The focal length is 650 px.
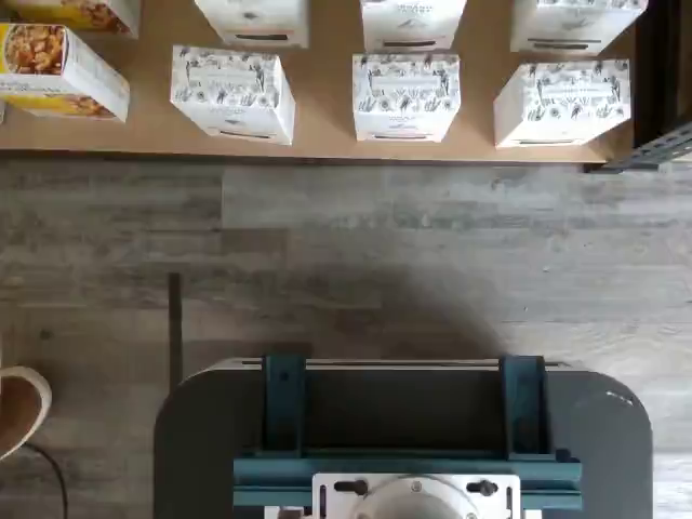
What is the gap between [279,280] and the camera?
1.001 meters

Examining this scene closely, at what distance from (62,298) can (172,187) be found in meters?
0.242

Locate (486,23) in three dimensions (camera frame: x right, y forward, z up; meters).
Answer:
(0.182, 0.915, 0.346)

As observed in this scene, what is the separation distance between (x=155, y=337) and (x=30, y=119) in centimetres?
36.2

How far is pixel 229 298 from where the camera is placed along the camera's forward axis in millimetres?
1003

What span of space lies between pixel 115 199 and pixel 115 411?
0.327m

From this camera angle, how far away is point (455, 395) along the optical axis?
662mm

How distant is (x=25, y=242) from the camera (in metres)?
1.014

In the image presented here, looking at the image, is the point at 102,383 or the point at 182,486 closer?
the point at 182,486

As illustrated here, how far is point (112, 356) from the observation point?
1012mm

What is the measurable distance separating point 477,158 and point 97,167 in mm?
577

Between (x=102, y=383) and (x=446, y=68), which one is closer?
(x=446, y=68)

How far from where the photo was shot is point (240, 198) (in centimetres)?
100.5

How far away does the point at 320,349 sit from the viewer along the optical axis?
1.000 metres

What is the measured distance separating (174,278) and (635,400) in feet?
2.189

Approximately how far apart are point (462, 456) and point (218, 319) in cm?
50.8

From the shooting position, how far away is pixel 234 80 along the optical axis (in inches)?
29.32

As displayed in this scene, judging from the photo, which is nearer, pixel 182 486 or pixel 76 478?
pixel 182 486

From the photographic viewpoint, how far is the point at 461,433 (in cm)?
66.0

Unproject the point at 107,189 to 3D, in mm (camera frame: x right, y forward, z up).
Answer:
(-382, 1010, 126)

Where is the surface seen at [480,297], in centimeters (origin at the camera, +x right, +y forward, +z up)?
(19.1, 99.0, -4.0)
